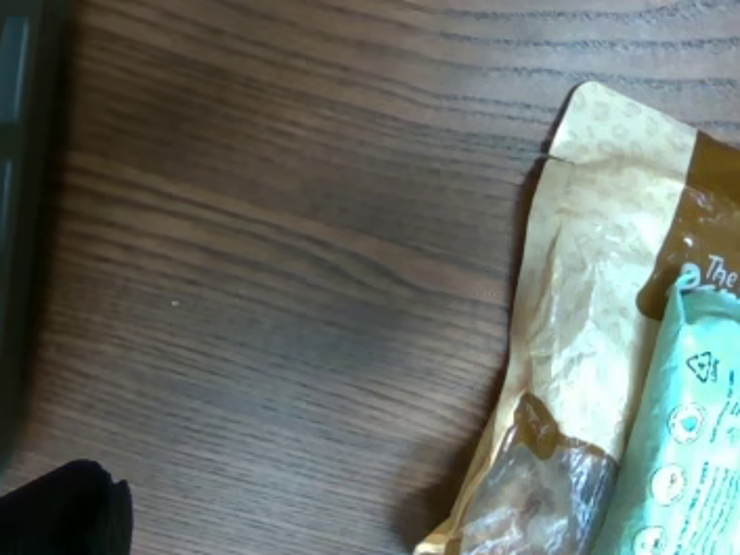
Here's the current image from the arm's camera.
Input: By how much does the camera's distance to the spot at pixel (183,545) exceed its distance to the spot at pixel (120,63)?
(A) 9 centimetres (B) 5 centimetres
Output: B
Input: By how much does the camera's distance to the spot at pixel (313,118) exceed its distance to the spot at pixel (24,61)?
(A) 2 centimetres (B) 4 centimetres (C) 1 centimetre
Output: B
